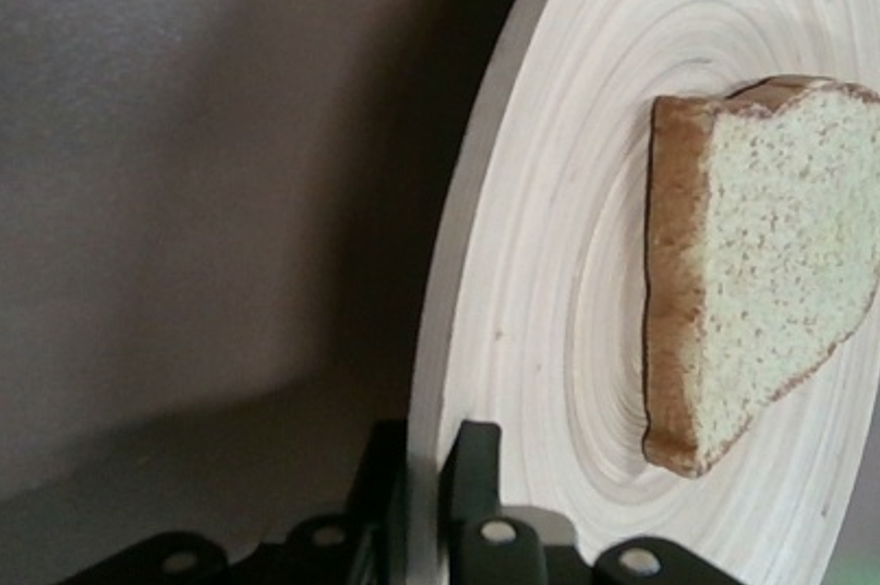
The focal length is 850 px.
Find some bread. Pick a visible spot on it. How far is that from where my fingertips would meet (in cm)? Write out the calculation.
Where the fingertips would meet: pixel (432, 504), depth ≈ 16.4 cm
Bread: pixel (771, 180), depth ≈ 26.3 cm
Ahead = object depth − fingertip depth = 26.3 − 16.4 = 9.9 cm
Right of the fingertips ≈ 10.0 cm
Down from the fingertips ≈ -6.4 cm
Distance = √(ahead² + right² + down²) = √(9.9² + 10.0² + (-6.4)²) = 15.5 cm
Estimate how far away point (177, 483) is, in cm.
15.6
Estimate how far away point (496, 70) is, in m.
0.15
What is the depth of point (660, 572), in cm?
10.7
